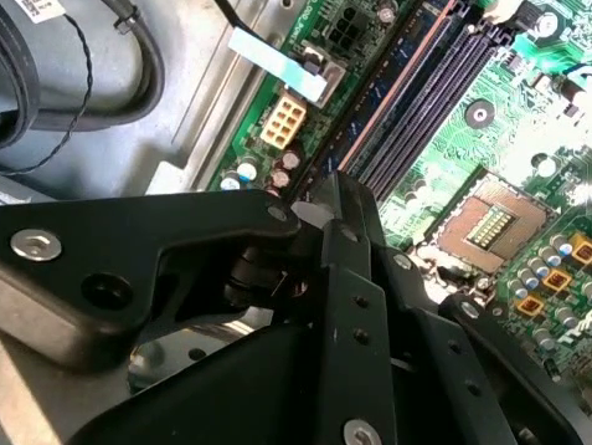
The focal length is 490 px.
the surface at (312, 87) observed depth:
166 mm
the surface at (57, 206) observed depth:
81 mm
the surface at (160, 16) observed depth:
191 mm
